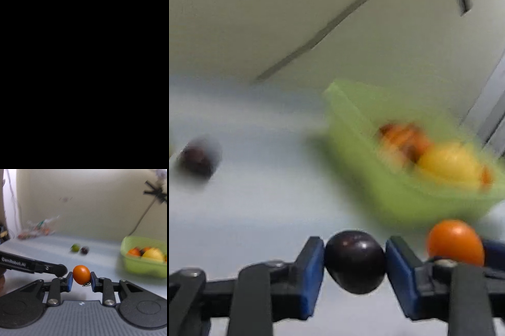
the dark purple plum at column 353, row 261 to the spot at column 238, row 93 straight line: 12 in
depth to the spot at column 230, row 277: 8 in
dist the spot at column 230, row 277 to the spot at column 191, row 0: 12 in
